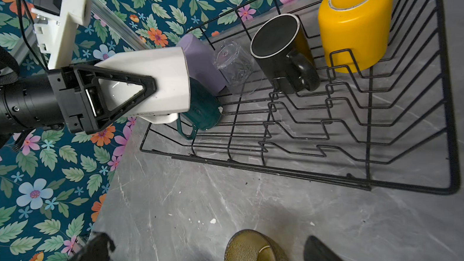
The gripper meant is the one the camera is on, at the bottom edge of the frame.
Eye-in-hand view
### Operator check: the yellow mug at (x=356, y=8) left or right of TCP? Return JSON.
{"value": "right"}

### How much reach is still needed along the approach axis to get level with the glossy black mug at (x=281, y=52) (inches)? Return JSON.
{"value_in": 9.7}

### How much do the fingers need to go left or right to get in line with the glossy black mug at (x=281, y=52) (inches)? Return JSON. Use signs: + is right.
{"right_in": 4.7}

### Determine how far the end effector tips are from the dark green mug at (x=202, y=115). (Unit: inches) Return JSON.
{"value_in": 13.6}

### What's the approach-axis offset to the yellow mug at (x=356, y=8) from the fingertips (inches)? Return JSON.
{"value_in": 8.5}

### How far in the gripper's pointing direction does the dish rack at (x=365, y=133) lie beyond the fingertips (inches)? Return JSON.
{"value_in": 7.6}

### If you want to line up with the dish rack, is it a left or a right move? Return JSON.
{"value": "right"}

